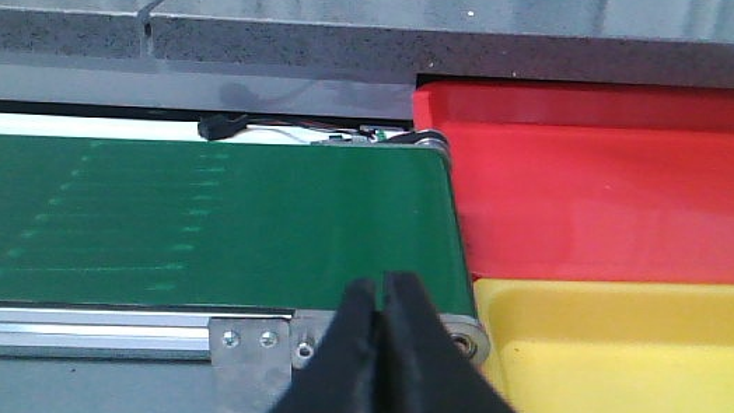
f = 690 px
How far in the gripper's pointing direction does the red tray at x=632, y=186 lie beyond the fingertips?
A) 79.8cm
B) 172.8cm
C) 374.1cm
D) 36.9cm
D
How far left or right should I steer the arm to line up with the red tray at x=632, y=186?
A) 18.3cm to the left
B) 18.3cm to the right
B
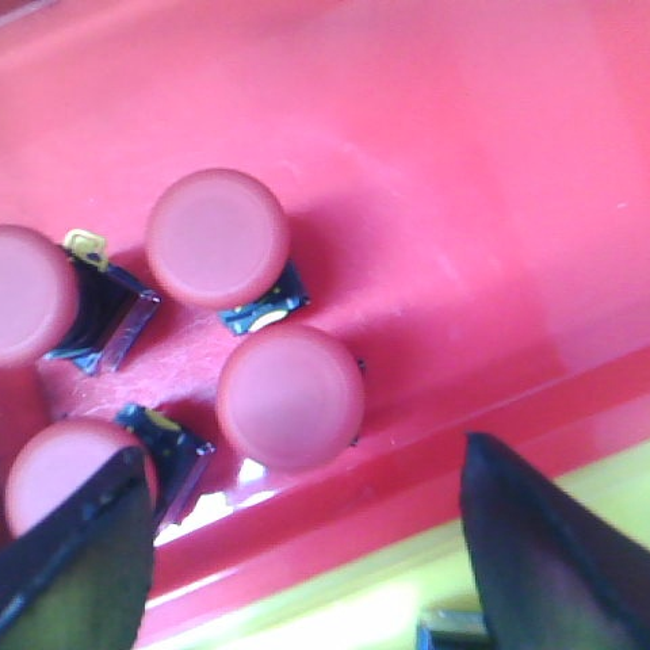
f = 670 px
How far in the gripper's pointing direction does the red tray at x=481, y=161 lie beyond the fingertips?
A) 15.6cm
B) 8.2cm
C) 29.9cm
A
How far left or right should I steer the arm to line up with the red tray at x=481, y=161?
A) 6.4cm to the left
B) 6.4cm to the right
B
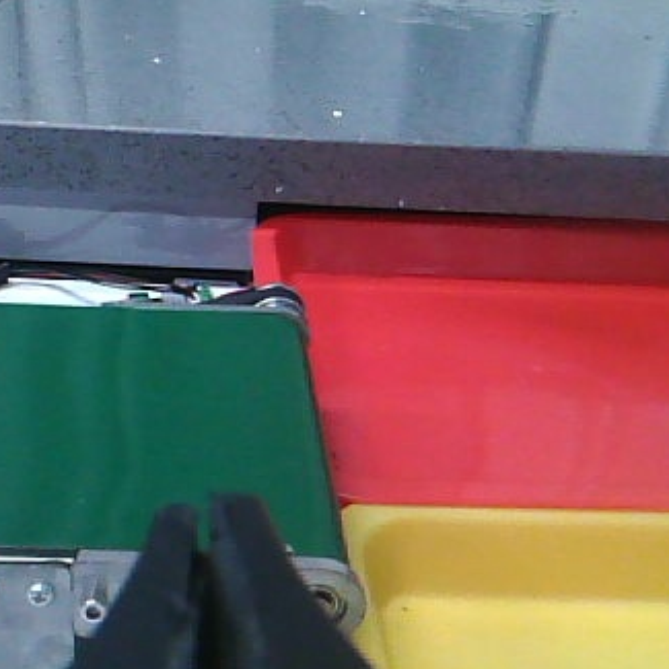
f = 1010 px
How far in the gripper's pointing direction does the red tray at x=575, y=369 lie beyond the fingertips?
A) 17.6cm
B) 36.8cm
B
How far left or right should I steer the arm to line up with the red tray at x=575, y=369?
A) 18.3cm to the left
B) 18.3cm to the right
B
